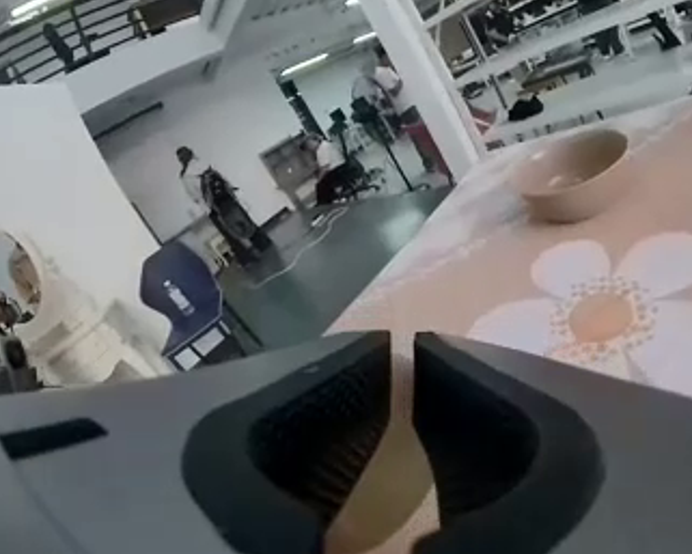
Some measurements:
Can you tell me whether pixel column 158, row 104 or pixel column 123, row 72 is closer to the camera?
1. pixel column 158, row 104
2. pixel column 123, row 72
2. pixel column 123, row 72
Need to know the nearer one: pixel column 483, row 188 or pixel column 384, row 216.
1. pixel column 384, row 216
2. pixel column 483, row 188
2. pixel column 483, row 188
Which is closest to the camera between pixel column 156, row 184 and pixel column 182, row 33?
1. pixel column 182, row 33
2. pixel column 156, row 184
1. pixel column 182, row 33
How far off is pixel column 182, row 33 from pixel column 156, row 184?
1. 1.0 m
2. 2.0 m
2. 2.0 m
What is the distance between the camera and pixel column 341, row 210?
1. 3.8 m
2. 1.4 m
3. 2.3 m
1. 3.8 m
